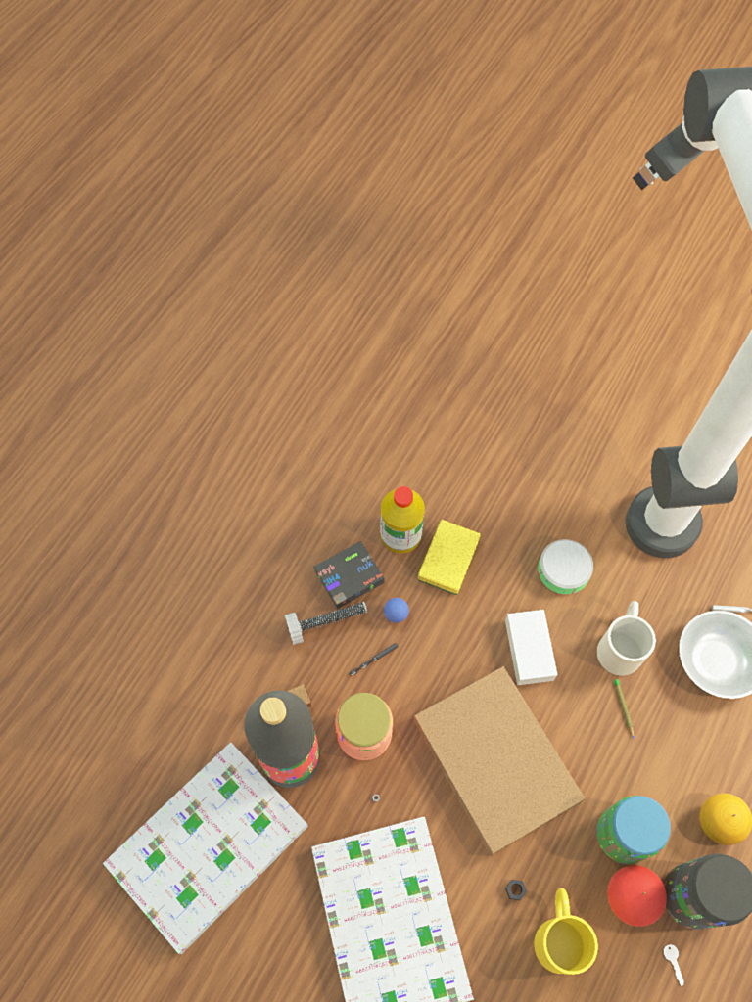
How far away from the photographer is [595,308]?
1.875 metres

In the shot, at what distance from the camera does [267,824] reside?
146.2 centimetres

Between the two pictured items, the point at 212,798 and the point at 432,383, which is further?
the point at 432,383

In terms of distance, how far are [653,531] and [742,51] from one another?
3.844ft

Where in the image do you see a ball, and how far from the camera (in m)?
(396,610), 1.586 m

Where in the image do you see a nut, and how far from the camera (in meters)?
(522,889), 1.440 meters

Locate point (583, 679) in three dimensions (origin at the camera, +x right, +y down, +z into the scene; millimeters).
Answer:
(322, 278, 1581)

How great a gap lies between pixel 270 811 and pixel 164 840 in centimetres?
15.5

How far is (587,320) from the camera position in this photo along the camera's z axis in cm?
186.4

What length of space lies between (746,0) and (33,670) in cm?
201.5

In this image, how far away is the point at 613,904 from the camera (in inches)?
55.11

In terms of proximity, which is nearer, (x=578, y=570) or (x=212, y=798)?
(x=212, y=798)

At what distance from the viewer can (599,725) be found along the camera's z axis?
1.551 metres

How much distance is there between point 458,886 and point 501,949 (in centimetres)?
10.1

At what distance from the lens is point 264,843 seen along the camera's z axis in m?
1.451

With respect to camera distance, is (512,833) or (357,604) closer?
(512,833)

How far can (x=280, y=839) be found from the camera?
1454mm

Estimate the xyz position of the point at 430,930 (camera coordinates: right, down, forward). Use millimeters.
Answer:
(75, 595, 1407)

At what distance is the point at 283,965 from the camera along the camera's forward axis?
4.622ft
